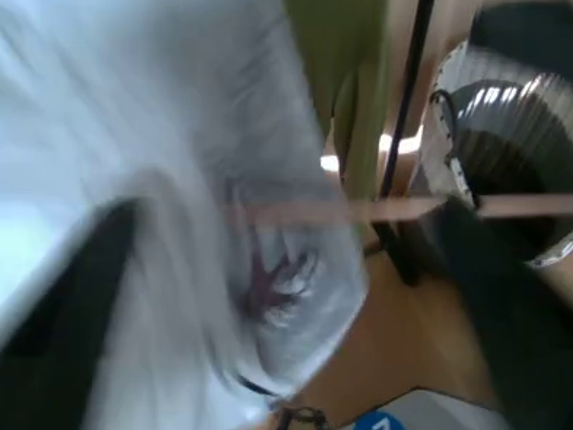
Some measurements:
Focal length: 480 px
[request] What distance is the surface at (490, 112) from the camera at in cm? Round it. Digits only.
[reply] 119
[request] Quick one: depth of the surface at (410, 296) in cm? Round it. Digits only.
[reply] 123
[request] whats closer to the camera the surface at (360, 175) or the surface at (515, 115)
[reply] surface at (360, 175)
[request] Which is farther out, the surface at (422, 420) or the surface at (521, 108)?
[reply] surface at (521, 108)
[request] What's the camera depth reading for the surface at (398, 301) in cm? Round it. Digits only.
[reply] 123
